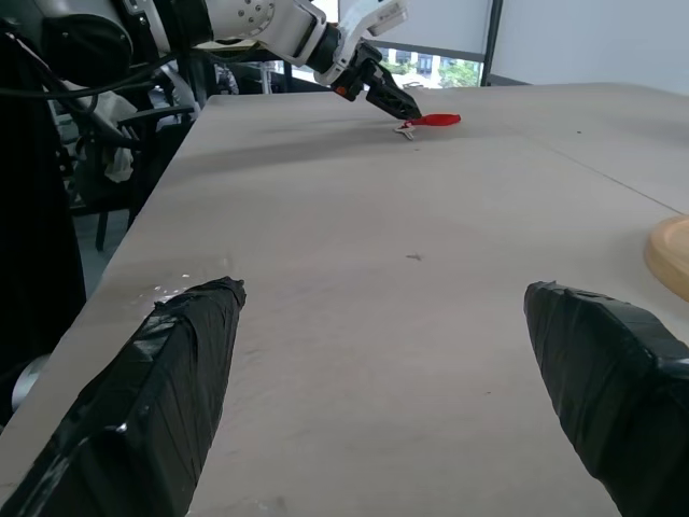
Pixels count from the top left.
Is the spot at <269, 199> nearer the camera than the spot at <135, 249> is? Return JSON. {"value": false}
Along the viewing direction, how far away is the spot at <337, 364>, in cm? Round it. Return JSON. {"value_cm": 18}
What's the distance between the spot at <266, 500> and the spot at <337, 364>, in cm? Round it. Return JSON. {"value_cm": 6}
